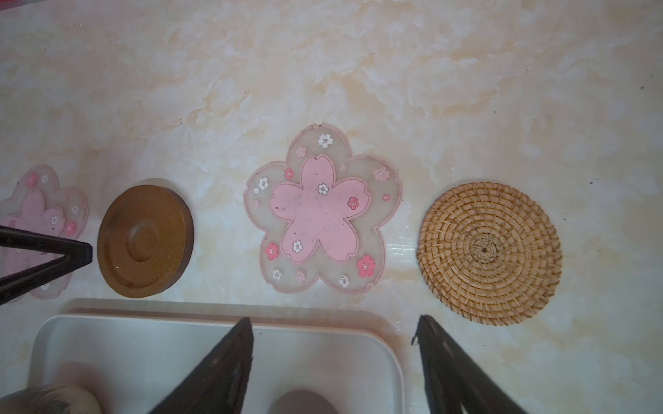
Tell me whether the rattan coaster at [489, 255] or the pink flower coaster at [321, 200] is closer to the end effector's fingertips. Answer: The pink flower coaster
